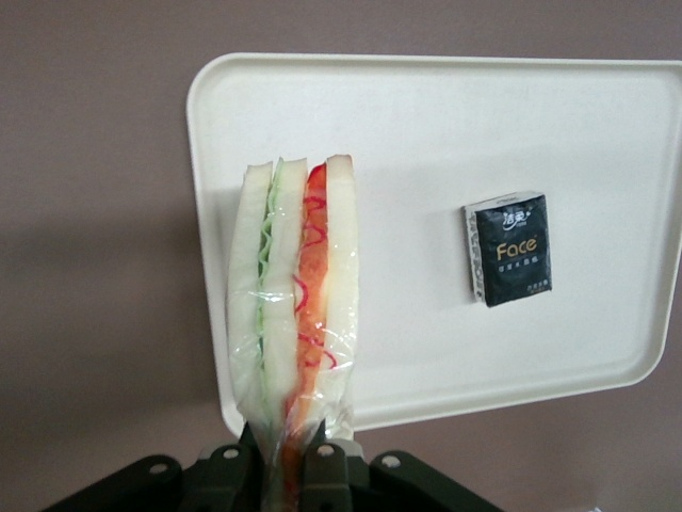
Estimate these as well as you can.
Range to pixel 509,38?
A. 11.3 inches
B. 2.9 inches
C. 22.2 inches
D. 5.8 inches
A. 11.3 inches
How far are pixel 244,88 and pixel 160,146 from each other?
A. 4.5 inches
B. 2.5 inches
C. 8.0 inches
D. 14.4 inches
B. 2.5 inches
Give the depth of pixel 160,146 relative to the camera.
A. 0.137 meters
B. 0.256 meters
B. 0.256 meters
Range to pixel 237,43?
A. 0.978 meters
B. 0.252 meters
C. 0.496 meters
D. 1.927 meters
B. 0.252 meters
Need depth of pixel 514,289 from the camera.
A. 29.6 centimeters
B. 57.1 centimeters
A. 29.6 centimeters
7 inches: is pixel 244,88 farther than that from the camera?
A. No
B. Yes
B. Yes
